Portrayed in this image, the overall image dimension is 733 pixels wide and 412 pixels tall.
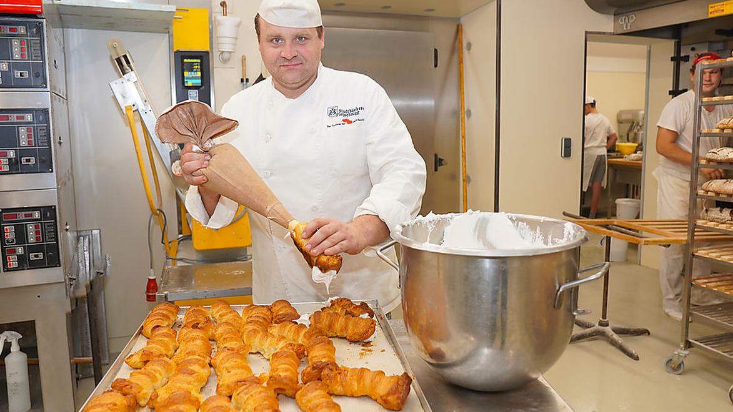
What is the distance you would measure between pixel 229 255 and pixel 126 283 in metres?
0.89

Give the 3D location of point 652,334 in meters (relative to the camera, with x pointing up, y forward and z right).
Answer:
(-0.86, 3.64, 1.91)

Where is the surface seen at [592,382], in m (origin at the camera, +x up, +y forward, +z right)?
(-0.96, 2.95, 1.22)

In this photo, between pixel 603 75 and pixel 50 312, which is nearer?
pixel 50 312

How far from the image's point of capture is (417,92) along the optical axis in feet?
14.9

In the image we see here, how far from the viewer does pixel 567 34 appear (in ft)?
14.2

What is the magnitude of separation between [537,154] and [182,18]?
2.85 metres

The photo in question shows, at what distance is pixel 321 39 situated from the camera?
5.66ft

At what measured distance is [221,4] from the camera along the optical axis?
3002 mm

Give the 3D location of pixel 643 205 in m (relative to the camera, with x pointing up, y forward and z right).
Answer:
(0.00, 5.29, 2.70)

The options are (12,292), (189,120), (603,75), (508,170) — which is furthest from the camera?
(603,75)

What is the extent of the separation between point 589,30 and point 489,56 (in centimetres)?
88

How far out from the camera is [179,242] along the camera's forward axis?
3102mm

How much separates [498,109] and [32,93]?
3.14 meters

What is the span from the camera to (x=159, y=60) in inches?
121

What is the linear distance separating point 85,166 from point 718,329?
4213 mm

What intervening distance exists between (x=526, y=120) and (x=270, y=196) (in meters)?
3.39

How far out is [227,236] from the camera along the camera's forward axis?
8.76ft

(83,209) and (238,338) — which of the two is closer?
(238,338)

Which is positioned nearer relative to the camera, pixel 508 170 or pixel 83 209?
pixel 83 209

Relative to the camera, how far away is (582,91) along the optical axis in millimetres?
4421

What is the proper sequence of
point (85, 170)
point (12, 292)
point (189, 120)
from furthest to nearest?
1. point (85, 170)
2. point (12, 292)
3. point (189, 120)

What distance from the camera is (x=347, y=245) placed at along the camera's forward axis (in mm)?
1312
